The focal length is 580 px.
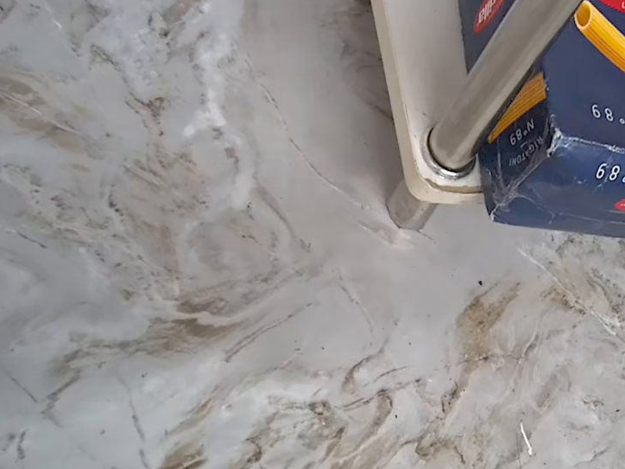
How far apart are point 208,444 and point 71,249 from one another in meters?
0.109

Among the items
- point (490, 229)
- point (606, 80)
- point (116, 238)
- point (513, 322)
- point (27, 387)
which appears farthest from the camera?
point (490, 229)

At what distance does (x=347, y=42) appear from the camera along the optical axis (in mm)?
403

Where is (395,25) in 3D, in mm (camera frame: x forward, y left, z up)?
(328, -48, 103)

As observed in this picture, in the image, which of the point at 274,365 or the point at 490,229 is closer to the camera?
the point at 274,365

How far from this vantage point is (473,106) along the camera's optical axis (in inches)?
10.35

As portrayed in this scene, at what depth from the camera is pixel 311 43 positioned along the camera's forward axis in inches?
15.59

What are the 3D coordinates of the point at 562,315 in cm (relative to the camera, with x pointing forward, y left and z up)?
(35.2, -16.3, -4.9)

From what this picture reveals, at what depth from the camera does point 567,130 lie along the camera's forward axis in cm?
23.5

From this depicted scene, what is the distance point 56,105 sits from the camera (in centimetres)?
34.1

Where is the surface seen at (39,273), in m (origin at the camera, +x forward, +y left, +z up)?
(0.302, 0.121, -0.020)

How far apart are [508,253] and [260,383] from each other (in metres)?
0.176

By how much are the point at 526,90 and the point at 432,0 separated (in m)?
0.107

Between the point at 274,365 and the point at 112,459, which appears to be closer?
the point at 112,459

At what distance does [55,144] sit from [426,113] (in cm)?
18.5

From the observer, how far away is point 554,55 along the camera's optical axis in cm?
25.2

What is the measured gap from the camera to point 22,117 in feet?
1.098

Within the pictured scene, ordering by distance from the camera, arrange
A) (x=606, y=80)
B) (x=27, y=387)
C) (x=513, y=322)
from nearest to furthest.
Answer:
(x=606, y=80) < (x=27, y=387) < (x=513, y=322)

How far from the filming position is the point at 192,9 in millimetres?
386

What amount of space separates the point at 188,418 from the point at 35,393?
0.063 meters

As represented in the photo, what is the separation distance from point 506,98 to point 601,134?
4.3 cm

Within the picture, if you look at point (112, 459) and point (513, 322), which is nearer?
point (112, 459)

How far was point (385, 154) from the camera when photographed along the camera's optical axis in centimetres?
37.3
